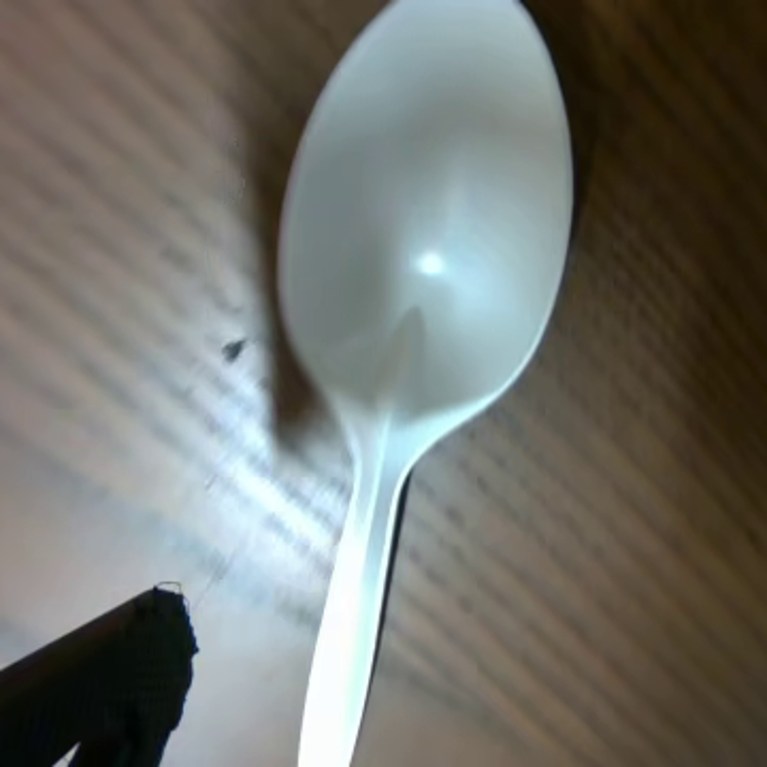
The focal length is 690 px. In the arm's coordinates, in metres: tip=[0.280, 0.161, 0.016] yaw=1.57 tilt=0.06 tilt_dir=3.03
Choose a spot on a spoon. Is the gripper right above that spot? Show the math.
Spoon: at (427, 209)
Where the gripper would land: (477, 510)
Offset right in the image ≈ -0.007 m
Offset up in the image ≈ 0.053 m
Image right, in the arm's axes = (cos(yaw), sin(yaw)) = (cos(1.57), sin(1.57)) = (0.001, 1.000)
Image up, in the arm's axes = (-sin(yaw), cos(yaw)) = (-1.000, 0.001)
Move = offset right × image right + offset up × image up = -0.007 × (0.001, 1.000) + 0.053 × (-1.000, 0.001) = (-0.053, -0.007) m
New position = tip + move = (0.280, 0.161) + (-0.053, -0.007) = (0.227, 0.154) m
Length of the move = √((-0.053)² + (-0.007)²) = 0.053 m
Lined up (within 0.02 m)? 0.053 ≥ 0.02, so no
